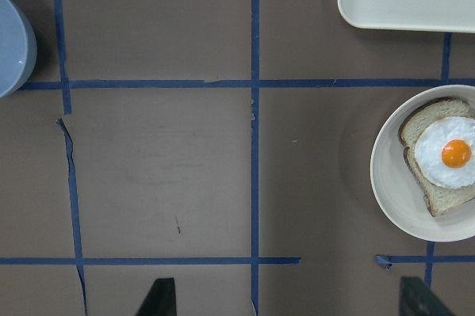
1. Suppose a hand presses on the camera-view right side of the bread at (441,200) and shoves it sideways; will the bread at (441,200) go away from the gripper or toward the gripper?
Toward the gripper.
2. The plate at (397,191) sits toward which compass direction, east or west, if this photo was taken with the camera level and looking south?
West.
